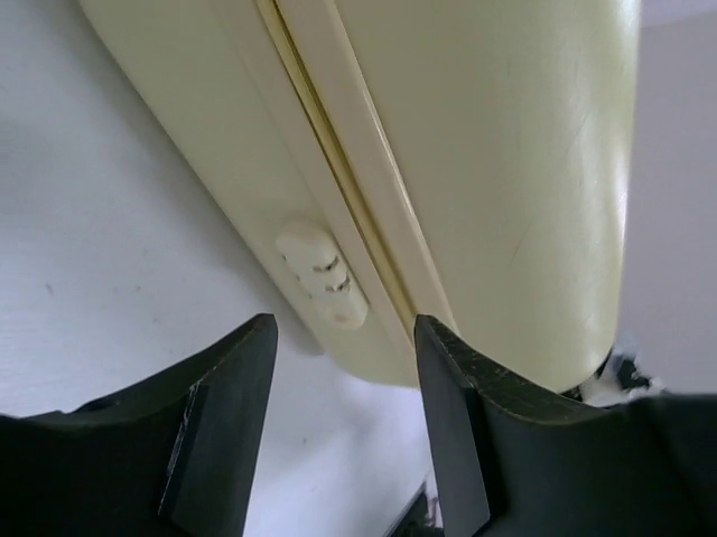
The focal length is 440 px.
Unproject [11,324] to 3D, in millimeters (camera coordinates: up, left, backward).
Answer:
(-19, 135, -168)

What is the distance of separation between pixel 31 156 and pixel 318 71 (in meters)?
0.12

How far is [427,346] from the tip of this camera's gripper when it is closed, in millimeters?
37

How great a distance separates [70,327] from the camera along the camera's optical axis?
0.618 feet

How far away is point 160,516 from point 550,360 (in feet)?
0.82

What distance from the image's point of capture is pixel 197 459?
0.263 ft

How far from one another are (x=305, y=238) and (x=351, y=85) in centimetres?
8.7

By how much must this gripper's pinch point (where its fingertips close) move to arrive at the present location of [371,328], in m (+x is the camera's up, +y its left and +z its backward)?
(-0.019, -0.012, -0.141)

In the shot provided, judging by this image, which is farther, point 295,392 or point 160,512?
point 295,392

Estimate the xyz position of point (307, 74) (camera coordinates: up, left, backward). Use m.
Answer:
(0.077, 0.021, -0.166)

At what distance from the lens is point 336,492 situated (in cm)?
41.4

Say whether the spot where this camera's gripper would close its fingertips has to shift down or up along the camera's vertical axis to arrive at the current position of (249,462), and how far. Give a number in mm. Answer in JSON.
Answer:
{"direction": "down", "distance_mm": 34}

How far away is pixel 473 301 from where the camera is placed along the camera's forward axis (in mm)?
243

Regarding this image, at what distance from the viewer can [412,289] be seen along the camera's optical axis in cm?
24.1

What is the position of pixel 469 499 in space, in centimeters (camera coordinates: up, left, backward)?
(-3.9, -1.9, -7.6)

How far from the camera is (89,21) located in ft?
0.66

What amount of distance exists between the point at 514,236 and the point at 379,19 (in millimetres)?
112

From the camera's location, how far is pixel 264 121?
0.18 meters

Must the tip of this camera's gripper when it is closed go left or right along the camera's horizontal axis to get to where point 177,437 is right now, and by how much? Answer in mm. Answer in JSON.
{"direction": "left", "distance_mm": 24}

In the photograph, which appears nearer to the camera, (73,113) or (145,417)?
(145,417)

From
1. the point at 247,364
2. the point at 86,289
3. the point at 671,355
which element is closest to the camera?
the point at 247,364

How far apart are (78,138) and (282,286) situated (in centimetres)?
14.2

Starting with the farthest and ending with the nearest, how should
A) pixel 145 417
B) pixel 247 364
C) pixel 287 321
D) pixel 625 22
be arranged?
1. pixel 287 321
2. pixel 625 22
3. pixel 247 364
4. pixel 145 417

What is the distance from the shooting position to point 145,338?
0.22 metres

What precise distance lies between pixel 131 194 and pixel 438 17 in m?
0.17

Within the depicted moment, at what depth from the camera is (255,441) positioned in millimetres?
123

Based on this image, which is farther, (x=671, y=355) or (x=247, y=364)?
(x=671, y=355)
